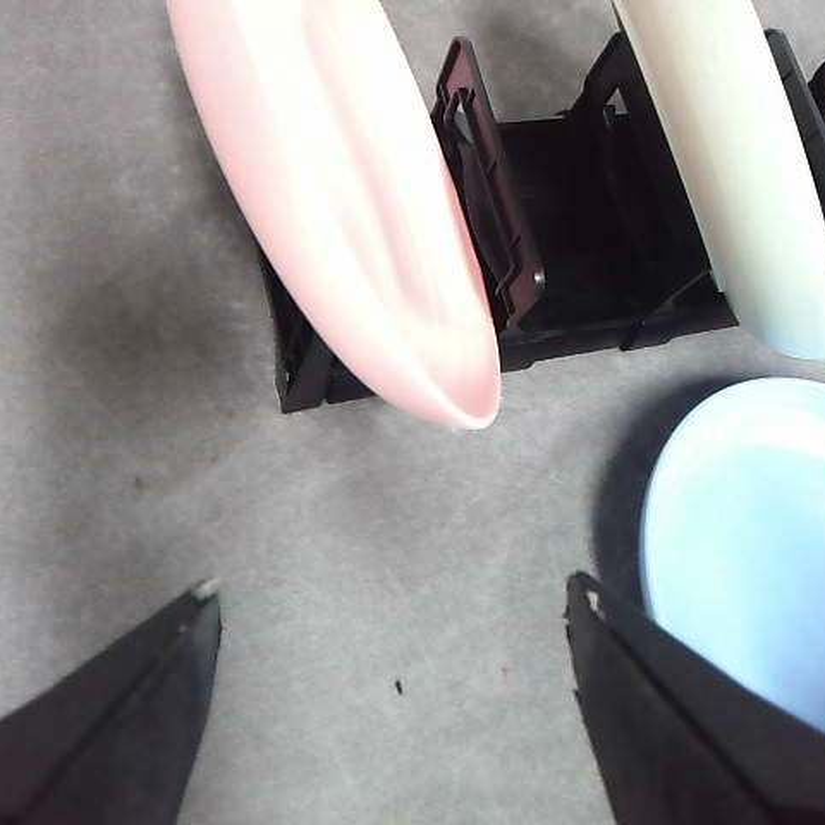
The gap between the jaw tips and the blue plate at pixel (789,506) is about 29.9 cm.
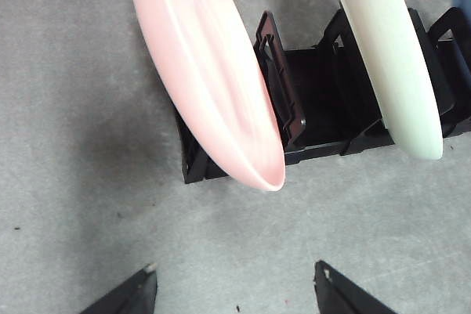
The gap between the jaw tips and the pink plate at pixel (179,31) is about 10.7 cm.
